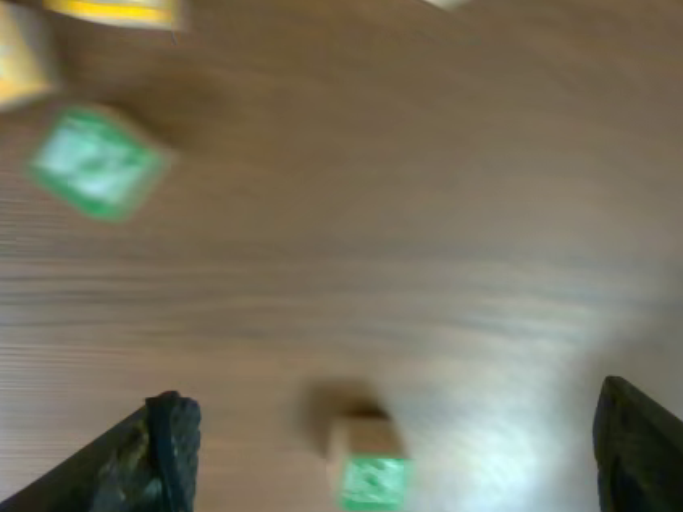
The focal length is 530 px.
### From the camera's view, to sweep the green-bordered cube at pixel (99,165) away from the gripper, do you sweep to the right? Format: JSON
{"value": "no"}

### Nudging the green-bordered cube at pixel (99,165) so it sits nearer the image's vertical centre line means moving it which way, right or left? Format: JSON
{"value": "right"}

